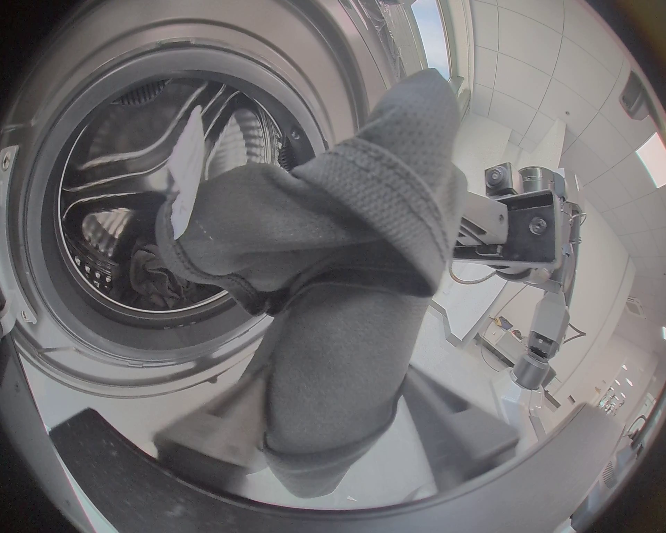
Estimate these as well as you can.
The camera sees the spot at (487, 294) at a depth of 58.8 inches.
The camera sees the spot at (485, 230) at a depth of 3.7 inches.
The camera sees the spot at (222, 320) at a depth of 9.8 inches.
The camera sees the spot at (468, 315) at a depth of 63.0 inches.
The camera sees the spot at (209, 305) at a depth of 10.2 inches.
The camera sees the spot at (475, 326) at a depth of 58.3 inches.
